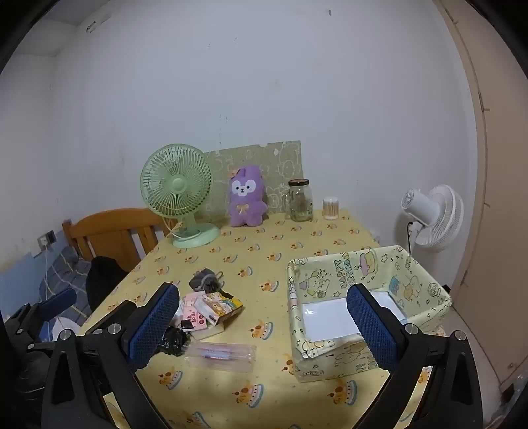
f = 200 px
1. To pass between the purple plush rabbit and the white floor fan without going around either, which side of the purple plush rabbit should the fingers skim past, right or left?
right
2. Would the test x < width / 2 evaluate to true for the white floor fan?
no
